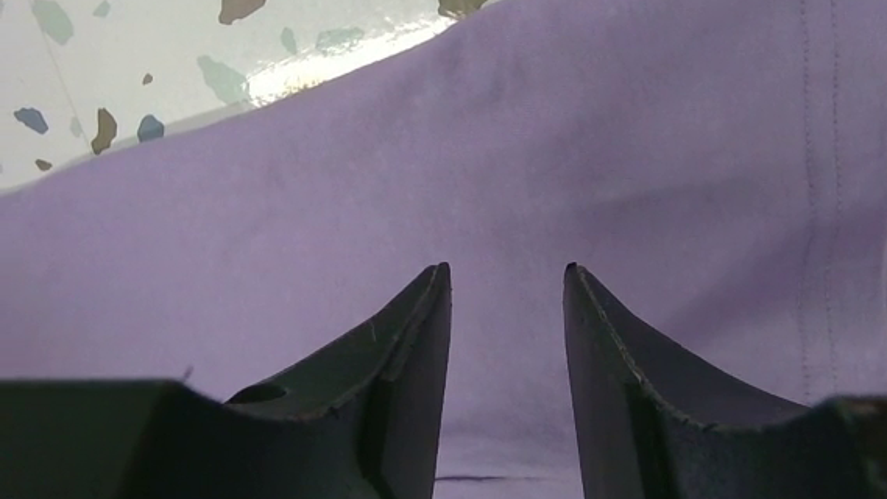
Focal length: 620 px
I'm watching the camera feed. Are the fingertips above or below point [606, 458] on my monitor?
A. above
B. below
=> A.
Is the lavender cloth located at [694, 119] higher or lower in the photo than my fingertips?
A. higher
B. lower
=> A.
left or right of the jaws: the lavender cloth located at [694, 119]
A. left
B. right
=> B.
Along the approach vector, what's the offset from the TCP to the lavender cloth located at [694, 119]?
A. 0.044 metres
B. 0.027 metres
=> A.
